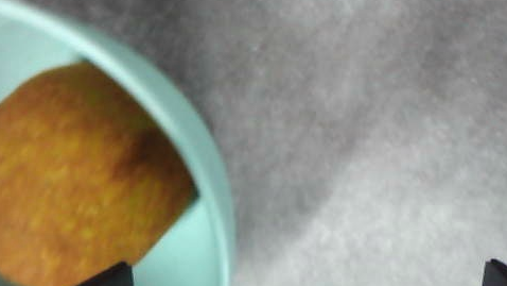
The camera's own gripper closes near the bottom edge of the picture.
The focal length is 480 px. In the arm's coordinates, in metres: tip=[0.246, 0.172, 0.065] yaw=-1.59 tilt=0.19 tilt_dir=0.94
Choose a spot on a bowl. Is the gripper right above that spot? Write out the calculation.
Bowl: pixel (13, 40)
Going straight down, the gripper lands at: (329, 217)
Gap right in the picture ≈ -0.094 m
Gap up in the picture ≈ 0.056 m
Picture right, in the arm's axes = (cos(yaw), sin(yaw)) = (cos(-1.59), sin(-1.59)) = (-0.019, -1.000)
Picture up, in the arm's axes = (-sin(yaw), cos(yaw)) = (1.000, -0.019)
Move = gap right · picture right + gap up · picture up = -0.094 · (-0.019, -1.000) + 0.056 · (1.000, -0.019) = (0.058, 0.093) m
Target = tip + move = (0.246, 0.172) + (0.058, 0.093) = (0.304, 0.265) m
Distance to move = √(0.058² + 0.093²) = 0.110 m
Lined up (within 0.02 m)? 0.110 ≥ 0.02, so no
